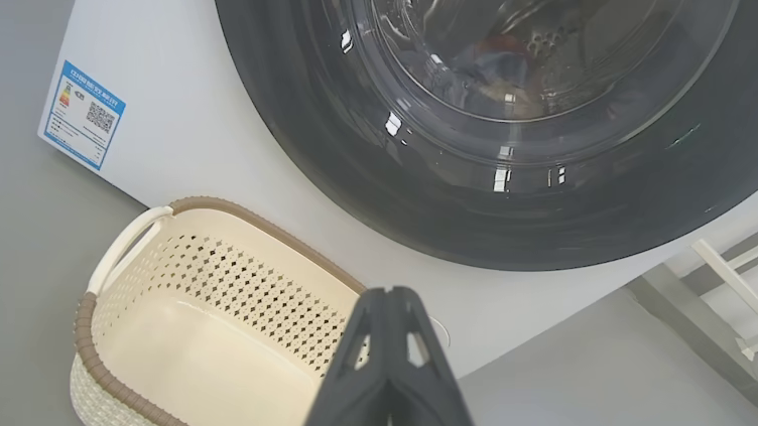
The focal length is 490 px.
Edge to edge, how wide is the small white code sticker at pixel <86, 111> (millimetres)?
The physical width of the small white code sticker at pixel <86, 111> comes out to 74 mm.
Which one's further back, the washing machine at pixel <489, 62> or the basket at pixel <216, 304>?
As for the washing machine at pixel <489, 62> and the basket at pixel <216, 304>, the farther away is the basket.
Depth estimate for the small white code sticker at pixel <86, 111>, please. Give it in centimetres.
The z-distance from the camera to the small white code sticker at pixel <86, 111> is 49.1 cm.
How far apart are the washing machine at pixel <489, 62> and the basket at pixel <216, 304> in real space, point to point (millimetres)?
Going straight from the washing machine at pixel <489, 62> to the basket at pixel <216, 304> covers 390 mm.
